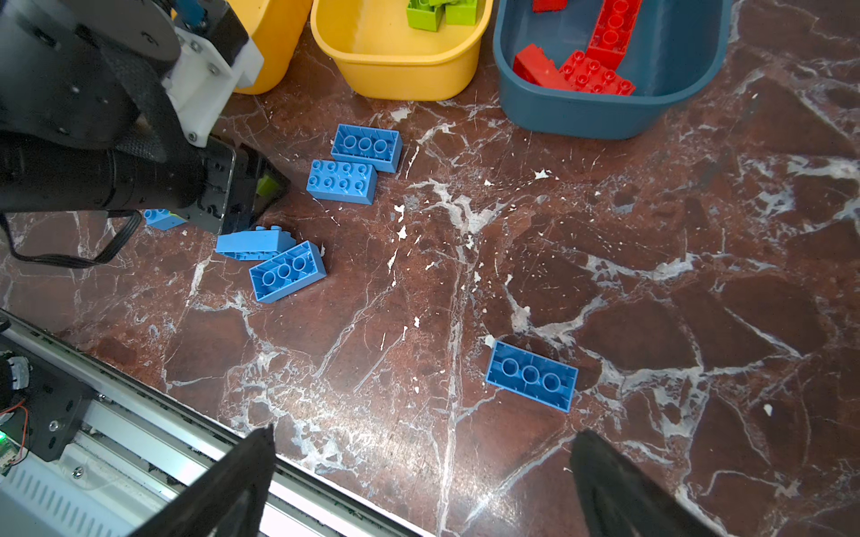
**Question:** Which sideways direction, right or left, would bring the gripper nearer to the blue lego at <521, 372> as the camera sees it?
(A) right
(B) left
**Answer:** A

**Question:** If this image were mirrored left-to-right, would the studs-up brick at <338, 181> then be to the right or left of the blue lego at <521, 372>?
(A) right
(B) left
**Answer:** A

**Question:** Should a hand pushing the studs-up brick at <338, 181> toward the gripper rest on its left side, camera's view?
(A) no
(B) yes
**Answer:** B

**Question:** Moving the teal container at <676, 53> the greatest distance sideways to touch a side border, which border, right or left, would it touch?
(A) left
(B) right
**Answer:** A

